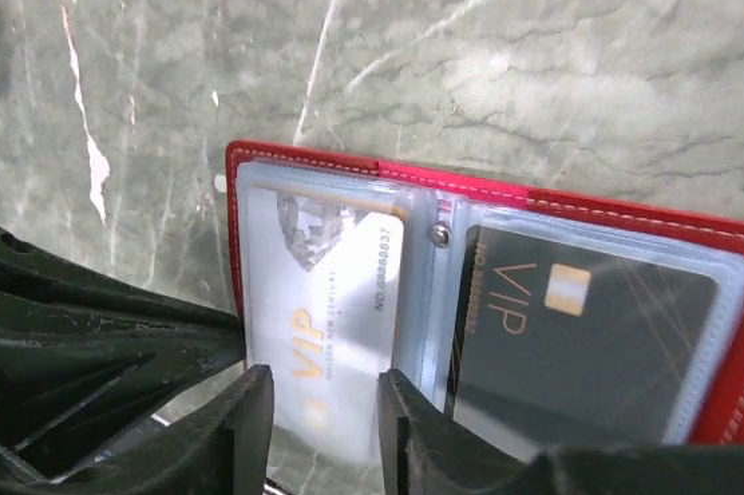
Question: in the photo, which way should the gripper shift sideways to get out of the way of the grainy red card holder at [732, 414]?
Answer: left

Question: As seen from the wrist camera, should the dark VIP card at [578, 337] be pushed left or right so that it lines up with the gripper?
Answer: left

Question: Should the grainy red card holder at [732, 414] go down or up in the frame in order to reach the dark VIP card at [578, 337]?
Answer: up

